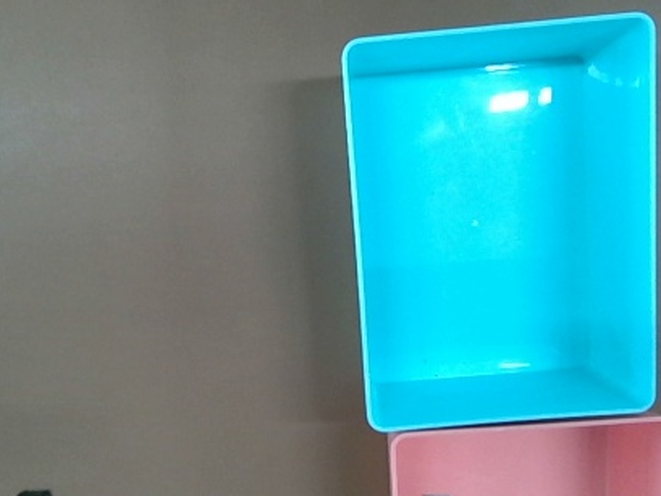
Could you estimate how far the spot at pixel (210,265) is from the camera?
60.6 centimetres
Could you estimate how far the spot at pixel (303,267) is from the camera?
61.0 centimetres
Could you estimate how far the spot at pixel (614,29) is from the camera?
52.4 centimetres
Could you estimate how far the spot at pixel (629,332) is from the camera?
55.5 centimetres
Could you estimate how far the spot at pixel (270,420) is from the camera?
62.1 centimetres
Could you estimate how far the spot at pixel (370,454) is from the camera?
62.9 centimetres
